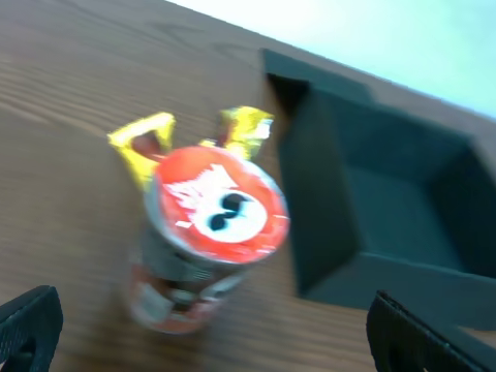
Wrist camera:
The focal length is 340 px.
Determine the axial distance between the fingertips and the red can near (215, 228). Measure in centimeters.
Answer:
Roughly 5.7 centimeters ahead of the tips.
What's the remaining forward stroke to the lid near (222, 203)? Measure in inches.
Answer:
2.8 inches from the fingertips.
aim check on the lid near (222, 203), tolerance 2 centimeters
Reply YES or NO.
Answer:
YES
